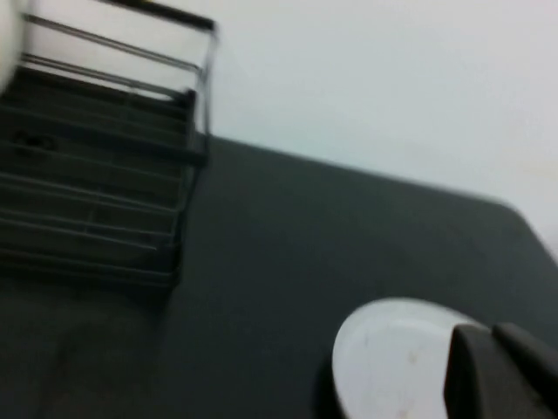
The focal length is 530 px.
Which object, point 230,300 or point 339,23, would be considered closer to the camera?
point 230,300

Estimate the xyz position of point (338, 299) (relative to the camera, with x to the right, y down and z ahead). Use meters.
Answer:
(0.061, 0.078, 0.521)

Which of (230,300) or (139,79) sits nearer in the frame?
(230,300)

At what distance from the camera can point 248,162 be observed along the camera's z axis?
2.185 ft

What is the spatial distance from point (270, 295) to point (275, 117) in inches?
12.77

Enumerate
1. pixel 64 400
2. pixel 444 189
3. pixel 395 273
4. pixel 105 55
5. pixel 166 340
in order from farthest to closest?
1. pixel 444 189
2. pixel 105 55
3. pixel 395 273
4. pixel 166 340
5. pixel 64 400

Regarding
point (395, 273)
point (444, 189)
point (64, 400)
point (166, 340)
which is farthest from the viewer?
point (444, 189)

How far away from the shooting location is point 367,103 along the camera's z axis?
73.9 cm

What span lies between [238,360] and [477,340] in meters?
0.34

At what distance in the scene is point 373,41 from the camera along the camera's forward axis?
683 mm

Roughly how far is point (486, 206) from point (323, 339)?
0.45m

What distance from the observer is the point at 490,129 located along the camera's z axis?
2.571 feet

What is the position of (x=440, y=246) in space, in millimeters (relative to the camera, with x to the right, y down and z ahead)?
(205, 32, 667)

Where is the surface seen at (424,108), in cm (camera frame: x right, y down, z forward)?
(20.8, -15.9, 75.3)

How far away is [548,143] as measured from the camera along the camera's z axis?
81.0 cm

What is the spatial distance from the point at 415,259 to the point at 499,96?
0.29 meters

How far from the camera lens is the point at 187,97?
2.346 ft

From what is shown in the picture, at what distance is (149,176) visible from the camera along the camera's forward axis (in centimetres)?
56.5

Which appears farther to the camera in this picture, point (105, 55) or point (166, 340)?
point (105, 55)

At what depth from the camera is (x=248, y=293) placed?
1.594 ft

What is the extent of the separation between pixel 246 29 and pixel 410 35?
21.0 cm

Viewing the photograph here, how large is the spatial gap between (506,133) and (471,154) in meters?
0.06

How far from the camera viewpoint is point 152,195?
1.781 feet
